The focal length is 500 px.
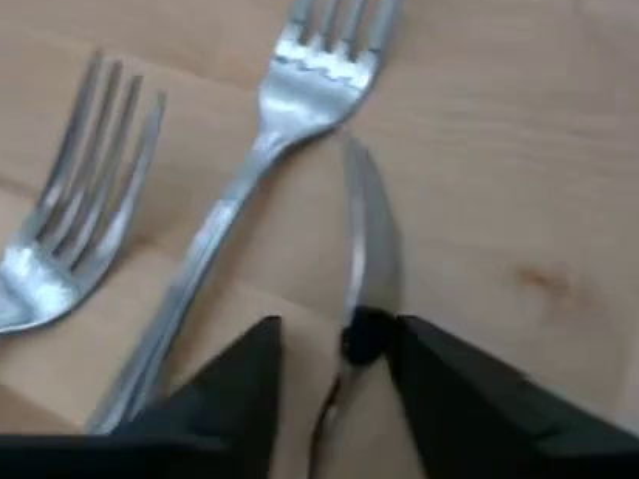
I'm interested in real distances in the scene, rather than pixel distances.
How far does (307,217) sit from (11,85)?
0.081m

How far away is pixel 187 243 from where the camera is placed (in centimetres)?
10.3

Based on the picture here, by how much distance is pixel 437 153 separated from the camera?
0.314 feet

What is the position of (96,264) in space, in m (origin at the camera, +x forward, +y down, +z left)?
(0.102, 0.005, 0.047)

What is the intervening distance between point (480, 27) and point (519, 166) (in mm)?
30

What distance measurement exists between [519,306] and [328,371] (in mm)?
37

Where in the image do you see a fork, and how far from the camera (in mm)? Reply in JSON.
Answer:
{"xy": [262, 166], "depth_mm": 101}

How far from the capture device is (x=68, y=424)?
9.4cm

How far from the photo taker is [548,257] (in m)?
0.092

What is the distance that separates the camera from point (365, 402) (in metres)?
0.095

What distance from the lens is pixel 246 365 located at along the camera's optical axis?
7.6 cm

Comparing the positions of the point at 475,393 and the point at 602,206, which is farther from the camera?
the point at 602,206

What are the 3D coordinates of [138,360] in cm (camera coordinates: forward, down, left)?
(9.5, 2.4, 3.5)

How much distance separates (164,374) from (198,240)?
0.090ft

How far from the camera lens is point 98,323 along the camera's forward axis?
0.331 feet

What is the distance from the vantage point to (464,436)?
75mm

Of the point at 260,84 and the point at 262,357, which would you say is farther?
the point at 260,84

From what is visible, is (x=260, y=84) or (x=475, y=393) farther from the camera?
(x=260, y=84)

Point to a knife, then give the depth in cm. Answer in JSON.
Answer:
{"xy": [364, 258], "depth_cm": 9.5}
